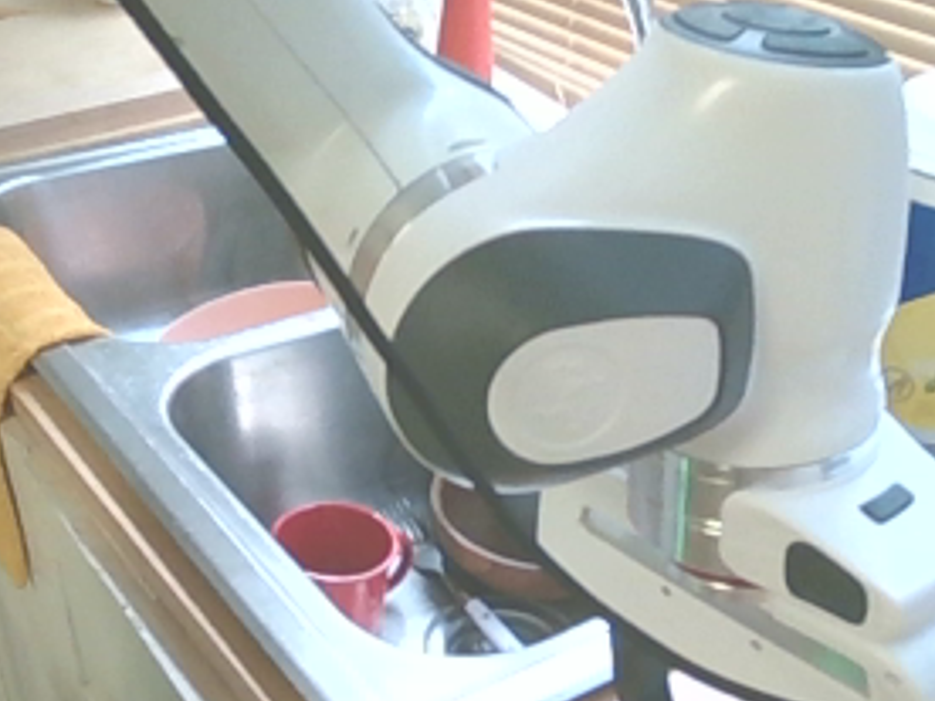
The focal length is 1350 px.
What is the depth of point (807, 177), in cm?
37.6
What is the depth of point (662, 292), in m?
0.368
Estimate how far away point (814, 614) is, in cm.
44.9
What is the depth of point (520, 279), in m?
0.362
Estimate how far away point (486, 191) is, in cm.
37.9
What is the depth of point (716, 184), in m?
0.375
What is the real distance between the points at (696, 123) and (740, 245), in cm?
3.6
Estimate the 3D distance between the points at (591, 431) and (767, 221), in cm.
7.7
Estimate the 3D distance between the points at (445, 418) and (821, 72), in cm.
13.8
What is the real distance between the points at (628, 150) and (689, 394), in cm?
7.1
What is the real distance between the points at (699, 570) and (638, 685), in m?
0.115
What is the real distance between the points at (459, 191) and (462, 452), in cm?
7.5
